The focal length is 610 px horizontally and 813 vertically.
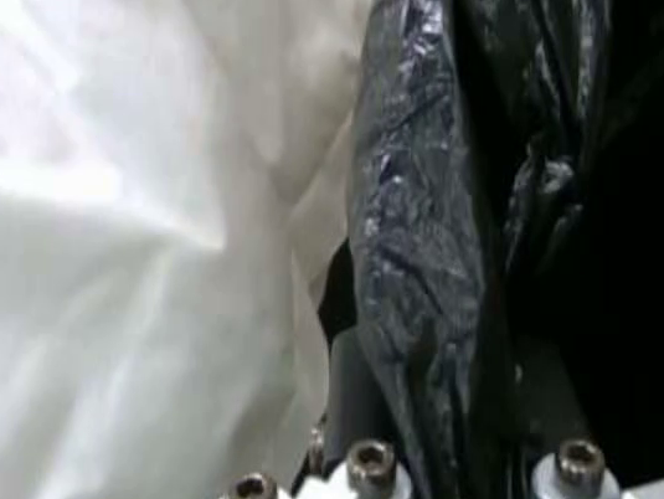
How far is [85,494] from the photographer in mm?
194

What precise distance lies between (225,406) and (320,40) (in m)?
0.200

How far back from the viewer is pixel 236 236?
257mm

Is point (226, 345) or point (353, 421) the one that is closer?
point (353, 421)

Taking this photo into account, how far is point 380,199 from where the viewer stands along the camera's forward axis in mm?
111

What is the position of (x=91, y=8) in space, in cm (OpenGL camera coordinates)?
(-9.2, 6.9, -24.5)

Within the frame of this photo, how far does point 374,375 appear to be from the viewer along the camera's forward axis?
111 millimetres

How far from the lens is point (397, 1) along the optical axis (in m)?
0.125

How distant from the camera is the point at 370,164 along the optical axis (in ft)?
0.378

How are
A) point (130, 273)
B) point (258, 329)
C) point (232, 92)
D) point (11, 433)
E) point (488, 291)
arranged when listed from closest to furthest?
1. point (488, 291)
2. point (11, 433)
3. point (130, 273)
4. point (258, 329)
5. point (232, 92)

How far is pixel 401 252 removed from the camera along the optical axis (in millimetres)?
106

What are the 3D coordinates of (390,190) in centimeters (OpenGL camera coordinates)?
(1.1, 0.8, -11.1)

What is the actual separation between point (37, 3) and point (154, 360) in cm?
10.5

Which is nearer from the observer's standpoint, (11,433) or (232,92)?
(11,433)

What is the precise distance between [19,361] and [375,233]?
136 mm

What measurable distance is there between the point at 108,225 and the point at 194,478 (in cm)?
7.5

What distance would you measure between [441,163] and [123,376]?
14.5 centimetres

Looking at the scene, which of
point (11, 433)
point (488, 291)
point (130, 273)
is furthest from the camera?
point (130, 273)

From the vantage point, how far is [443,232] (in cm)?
10.4

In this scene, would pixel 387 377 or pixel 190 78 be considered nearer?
pixel 387 377

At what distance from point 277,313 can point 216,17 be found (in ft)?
0.375

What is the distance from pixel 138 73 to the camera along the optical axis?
0.818 ft

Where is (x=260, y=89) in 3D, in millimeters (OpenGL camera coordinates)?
(-36, 61, -321)
